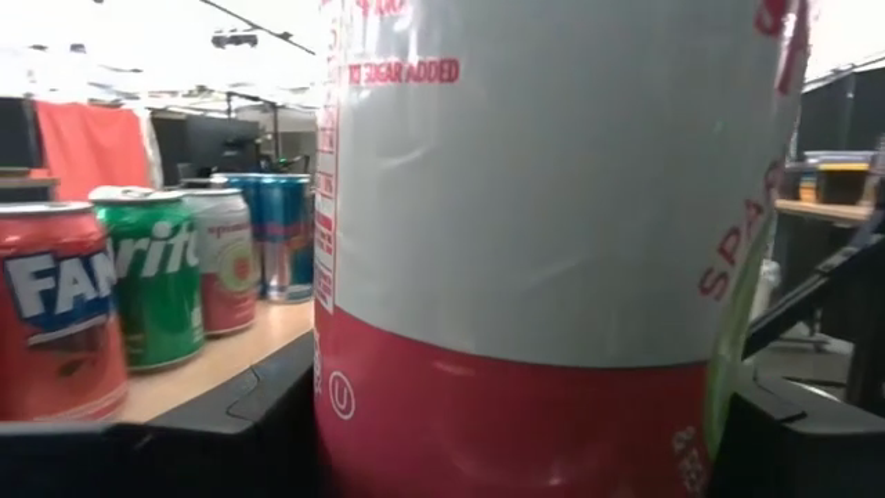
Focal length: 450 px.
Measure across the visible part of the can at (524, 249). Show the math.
Actual size ≈ 6.1 cm
Opposite edges: (314, 249), (766, 249)
Apparent size = 766 - 314 = 452 px
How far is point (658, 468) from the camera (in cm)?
5.6
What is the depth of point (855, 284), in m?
0.435
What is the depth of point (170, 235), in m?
0.302
